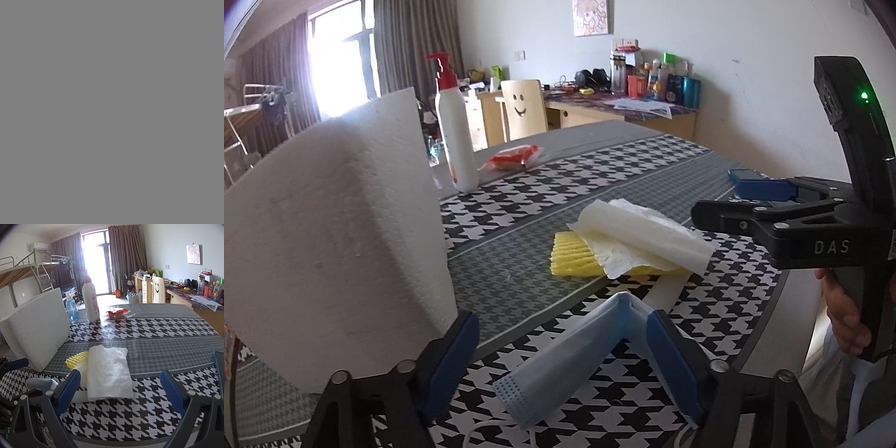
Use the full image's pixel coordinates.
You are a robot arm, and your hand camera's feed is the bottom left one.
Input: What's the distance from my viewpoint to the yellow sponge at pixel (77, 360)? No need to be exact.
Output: 204 millimetres
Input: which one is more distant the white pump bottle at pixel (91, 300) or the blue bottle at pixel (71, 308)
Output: The blue bottle
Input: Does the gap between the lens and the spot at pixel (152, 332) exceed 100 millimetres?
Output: Yep
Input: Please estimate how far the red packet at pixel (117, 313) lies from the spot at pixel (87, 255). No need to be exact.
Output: 3872 millimetres
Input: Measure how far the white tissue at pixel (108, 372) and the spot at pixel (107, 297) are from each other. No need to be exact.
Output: 3517 millimetres
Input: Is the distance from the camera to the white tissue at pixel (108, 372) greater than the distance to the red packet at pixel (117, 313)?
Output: Nope
